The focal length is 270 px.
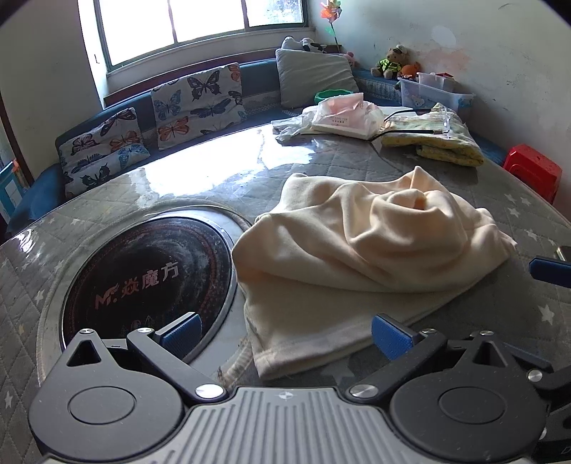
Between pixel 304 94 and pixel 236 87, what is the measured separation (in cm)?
47.5

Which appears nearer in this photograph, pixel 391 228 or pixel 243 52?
pixel 391 228

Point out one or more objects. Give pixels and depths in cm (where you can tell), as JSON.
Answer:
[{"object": "red stool", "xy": [534, 171]}, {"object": "black round heater plate", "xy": [150, 282], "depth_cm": 25.8}, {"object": "plastic-wrapped packet", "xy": [346, 118], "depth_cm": 43.0}, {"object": "folded yellow cloth", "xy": [439, 137], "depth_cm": 35.4}, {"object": "cream garment", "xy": [357, 257], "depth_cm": 20.7}, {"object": "quilted round table", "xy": [214, 186], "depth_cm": 37.3}]

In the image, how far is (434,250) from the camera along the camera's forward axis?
18.5 cm

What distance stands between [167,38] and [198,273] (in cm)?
270.3

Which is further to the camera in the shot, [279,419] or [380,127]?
[380,127]

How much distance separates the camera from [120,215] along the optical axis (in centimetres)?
35.6

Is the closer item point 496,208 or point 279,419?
point 279,419

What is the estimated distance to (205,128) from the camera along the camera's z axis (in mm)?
1501

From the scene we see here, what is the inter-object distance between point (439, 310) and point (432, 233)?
0.068 m

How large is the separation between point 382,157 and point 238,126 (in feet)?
4.543

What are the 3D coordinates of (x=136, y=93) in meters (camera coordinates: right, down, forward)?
(-1.194, -1.250, 1.578)

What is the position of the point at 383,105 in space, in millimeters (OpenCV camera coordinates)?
(646, -979, 1510)

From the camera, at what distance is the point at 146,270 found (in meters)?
0.272

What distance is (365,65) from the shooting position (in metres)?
1.789

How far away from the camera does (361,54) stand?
1750mm

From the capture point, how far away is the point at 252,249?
0.712 ft

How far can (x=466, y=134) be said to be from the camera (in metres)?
0.385
